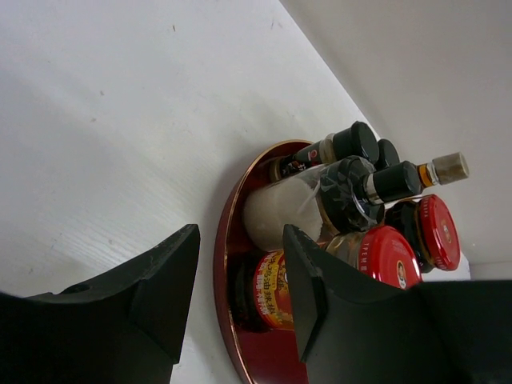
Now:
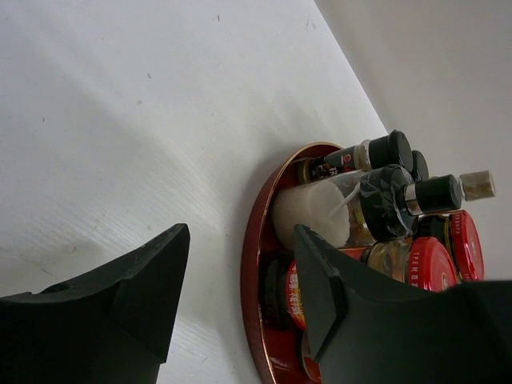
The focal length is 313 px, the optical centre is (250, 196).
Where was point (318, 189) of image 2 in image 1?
[285, 187]
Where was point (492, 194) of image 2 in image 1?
[465, 176]
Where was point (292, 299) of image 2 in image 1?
[259, 300]
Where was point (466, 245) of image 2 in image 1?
[434, 229]
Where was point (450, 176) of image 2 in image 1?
[405, 162]
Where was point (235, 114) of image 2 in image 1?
[198, 121]
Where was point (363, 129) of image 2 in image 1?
[341, 122]
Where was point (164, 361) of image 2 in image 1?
on the gripper
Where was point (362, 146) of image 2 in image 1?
[327, 140]
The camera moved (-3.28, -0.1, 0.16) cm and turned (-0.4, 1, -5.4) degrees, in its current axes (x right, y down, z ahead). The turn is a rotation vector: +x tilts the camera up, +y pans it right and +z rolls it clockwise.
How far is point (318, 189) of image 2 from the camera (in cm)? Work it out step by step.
Match in image 1: (285, 187)
Lens distortion: small
With the camera's turn undone = (285, 187) rotated by (0.4, -1, 5.4) degrees = (280, 188)
Parallax in x = 280 - 318 = -38 px
Pixels from centre = 280 - 250 = 30 px
Depth = (focal length × move right - pixels from centre × move ahead) / parallax = (313 × (-3.28) - 30 × 0.16) / (-38) = (-1026.64 - 4.8) / (-38) = -1031.44 / (-38) = 27.1 cm
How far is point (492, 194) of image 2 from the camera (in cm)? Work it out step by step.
Match in image 1: (465, 176)
Lens distortion: small
With the camera's turn undone = (465, 176) rotated by (0.4, -1, 5.4) degrees = (458, 194)
Parallax in x = 458 - 492 = -34 px
Pixels from centre = 458 - 250 = 208 px
Depth = (focal length × move right - pixels from centre × move ahead) / parallax = (313 × (-3.28) - 208 × 0.16) / (-34) = (-1026.64 - 33.28) / (-34) = -1059.92 / (-34) = 31.2 cm
